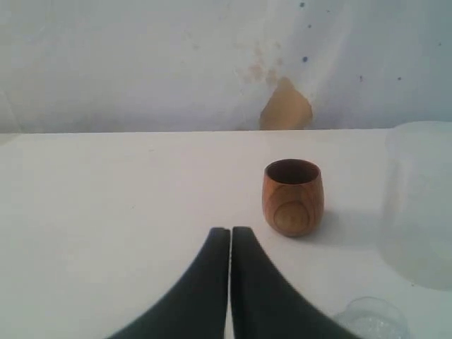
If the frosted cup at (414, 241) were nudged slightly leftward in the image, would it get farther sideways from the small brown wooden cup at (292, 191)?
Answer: no
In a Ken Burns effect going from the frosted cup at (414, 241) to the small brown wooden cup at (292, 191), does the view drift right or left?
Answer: left
